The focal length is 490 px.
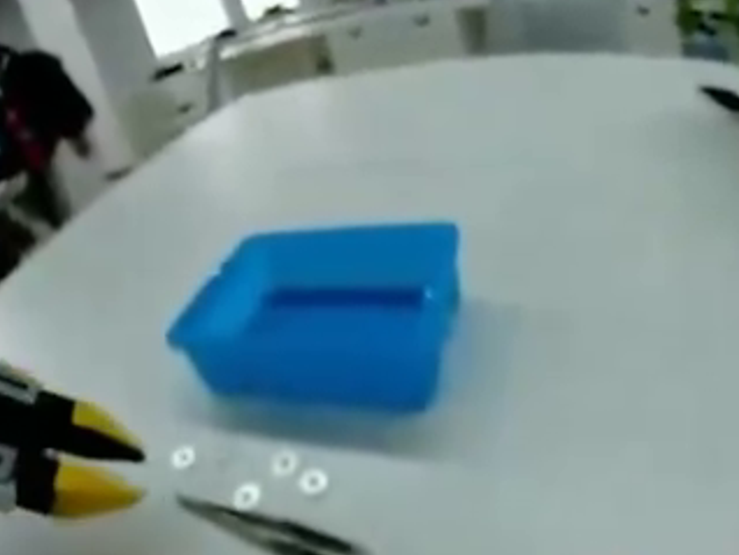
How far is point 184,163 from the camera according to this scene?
2.743ft

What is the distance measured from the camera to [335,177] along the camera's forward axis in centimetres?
58.1

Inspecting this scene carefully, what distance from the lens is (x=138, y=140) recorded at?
334.1 cm

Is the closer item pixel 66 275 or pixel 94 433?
pixel 94 433

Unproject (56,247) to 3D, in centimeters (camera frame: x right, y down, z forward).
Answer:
(-51.5, -6.3, 70.0)

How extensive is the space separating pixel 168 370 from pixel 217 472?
0.122 m

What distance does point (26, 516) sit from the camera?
25.9 cm

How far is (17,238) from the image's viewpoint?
1.900 meters

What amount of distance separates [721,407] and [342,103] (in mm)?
802

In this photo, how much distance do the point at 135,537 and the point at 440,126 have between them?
59.3cm

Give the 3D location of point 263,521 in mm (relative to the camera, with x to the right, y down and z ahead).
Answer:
(-56, 128, 233)

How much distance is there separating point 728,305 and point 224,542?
1.156 feet

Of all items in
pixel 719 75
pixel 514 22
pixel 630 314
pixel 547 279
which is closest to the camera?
pixel 630 314

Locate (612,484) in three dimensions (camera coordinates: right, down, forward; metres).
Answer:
(0.120, 0.098, 0.204)

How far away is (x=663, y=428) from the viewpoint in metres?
0.220

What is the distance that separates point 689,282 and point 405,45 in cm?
243.5

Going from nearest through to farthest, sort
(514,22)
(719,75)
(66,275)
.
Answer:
(66,275)
(719,75)
(514,22)

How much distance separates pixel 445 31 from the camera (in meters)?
2.289

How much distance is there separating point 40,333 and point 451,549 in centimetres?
50.4

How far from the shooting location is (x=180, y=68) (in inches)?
114.73

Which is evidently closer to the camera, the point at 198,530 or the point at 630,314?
the point at 198,530

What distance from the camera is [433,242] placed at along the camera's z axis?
13.00 inches

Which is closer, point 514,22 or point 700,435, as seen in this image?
point 700,435
